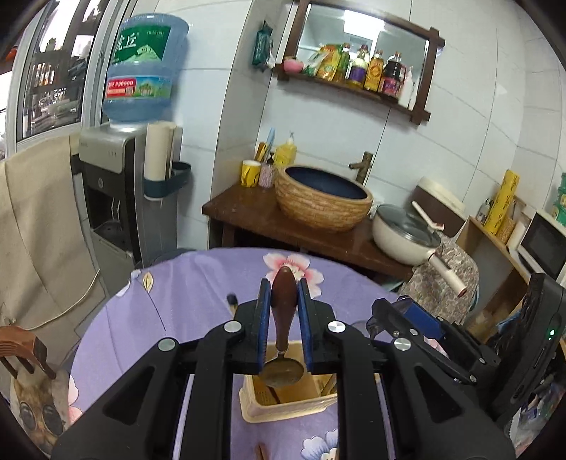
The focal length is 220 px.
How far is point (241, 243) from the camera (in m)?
0.84
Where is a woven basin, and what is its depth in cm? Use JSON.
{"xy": [315, 197], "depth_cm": 65.9}
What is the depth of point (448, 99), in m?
0.69
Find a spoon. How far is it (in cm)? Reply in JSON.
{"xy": [282, 371], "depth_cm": 13.9}
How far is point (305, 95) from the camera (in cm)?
88.4
